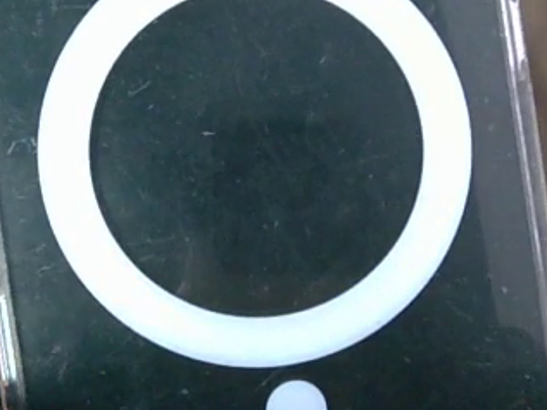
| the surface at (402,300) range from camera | 9 centimeters |
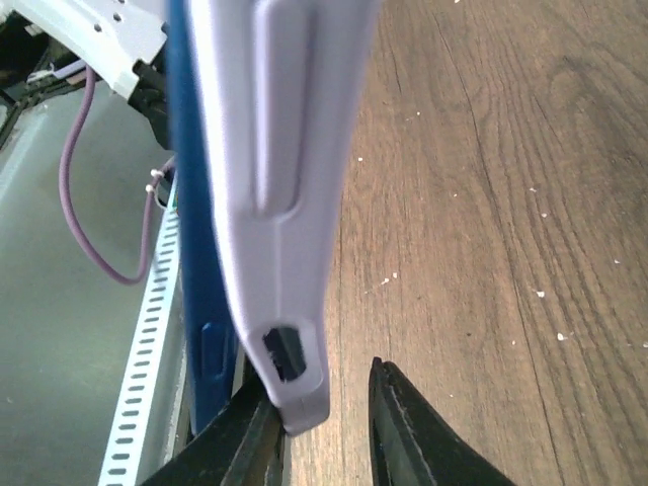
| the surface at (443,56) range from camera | 45 centimeters |
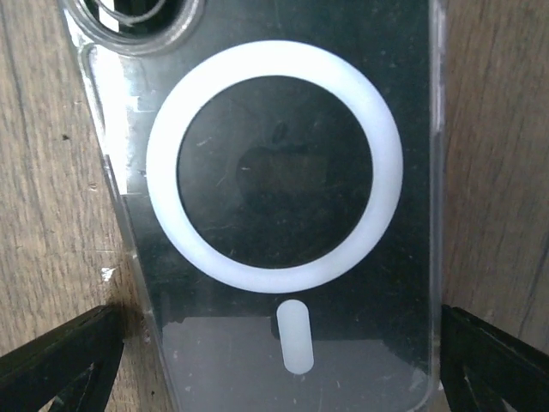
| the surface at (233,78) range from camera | 7 centimeters |
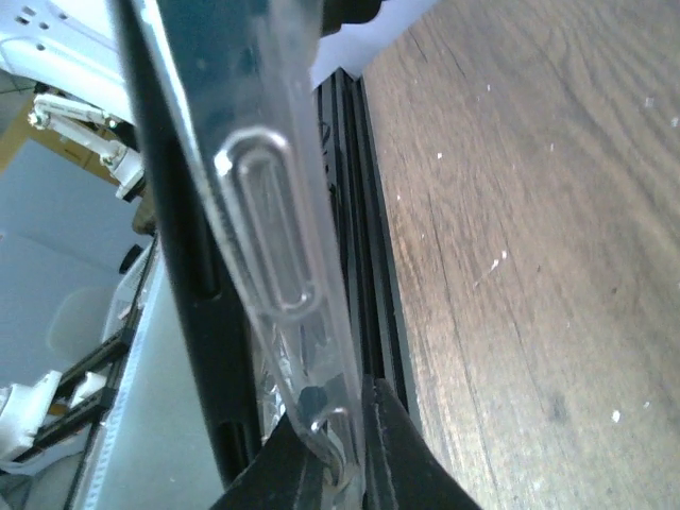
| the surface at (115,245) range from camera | 352 centimeters |
